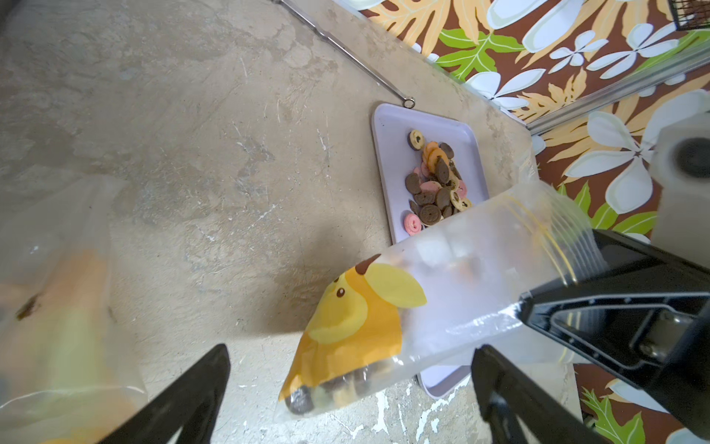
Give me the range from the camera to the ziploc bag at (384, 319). 163 mm.
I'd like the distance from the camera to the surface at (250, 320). 224 mm.
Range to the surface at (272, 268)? 244 mm.
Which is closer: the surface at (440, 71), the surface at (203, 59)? The surface at (203, 59).
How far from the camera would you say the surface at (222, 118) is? 242 mm.
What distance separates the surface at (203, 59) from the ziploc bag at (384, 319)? 278 mm.
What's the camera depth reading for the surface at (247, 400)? 212 mm.
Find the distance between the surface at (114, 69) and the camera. 201 mm.
